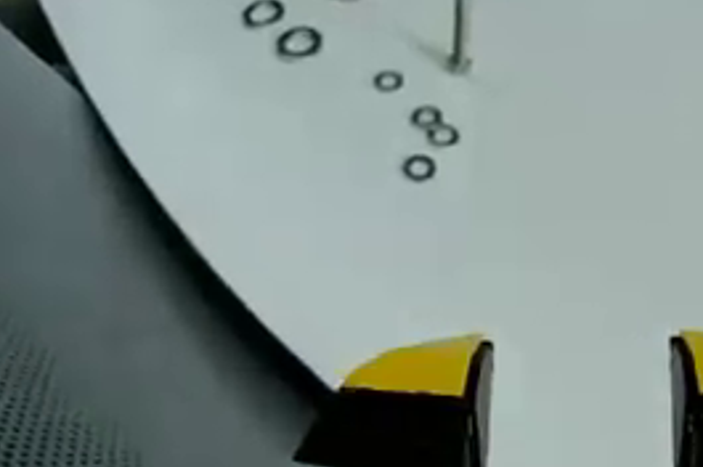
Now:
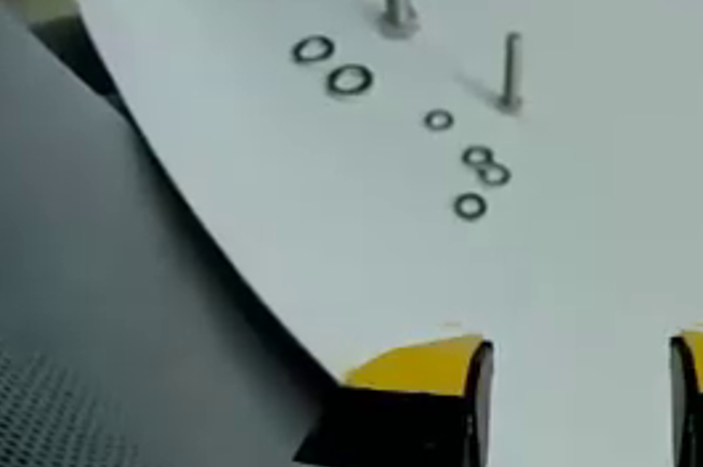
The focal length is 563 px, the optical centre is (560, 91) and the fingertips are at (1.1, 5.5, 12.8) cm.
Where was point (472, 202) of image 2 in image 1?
[421, 164]
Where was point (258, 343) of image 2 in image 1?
[212, 316]
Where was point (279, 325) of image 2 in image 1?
[235, 298]
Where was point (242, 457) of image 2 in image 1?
[206, 437]
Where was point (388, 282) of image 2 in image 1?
[339, 249]
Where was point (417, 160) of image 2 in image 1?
[365, 122]
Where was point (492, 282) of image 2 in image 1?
[442, 248]
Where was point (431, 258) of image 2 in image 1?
[379, 224]
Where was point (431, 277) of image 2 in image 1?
[381, 244]
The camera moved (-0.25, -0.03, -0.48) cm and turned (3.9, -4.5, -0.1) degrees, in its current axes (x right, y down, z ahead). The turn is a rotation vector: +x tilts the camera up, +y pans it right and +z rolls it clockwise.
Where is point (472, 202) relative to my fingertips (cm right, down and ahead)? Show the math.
Match in image 1: (421, 164)
Lens distortion: small
Without the rotation = (421, 164) rotated by (-3.9, 4.5, 0.1) degrees = (466, 202)
Disparity in x = 466 - 472 = -6 px, too small to triangulate
Estimated depth ≈ 32.6 cm
Right of the camera ≈ -5.2 cm
Down from the camera ≈ 6.6 cm
From the fingertips = (right, down, depth) - fingertips = (-5.2, 6.6, 32.6) - (1.1, 5.5, 12.8) = (-6.3, 1.1, 19.8) cm
If I closed now, would that point be between the fingertips? no
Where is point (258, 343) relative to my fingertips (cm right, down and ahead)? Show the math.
Match in image 1: (212, 316)
Lens distortion: too large to triangulate
Estimated depth ≈ 24.3 cm
Right of the camera ≈ -15.9 cm
Down from the camera ≈ 13.3 cm
From the fingertips = (right, down, depth) - fingertips = (-15.9, 13.3, 24.3) - (1.1, 5.5, 12.8) = (-17.0, 7.8, 11.5) cm
If I closed now, would that point be between the fingertips? no
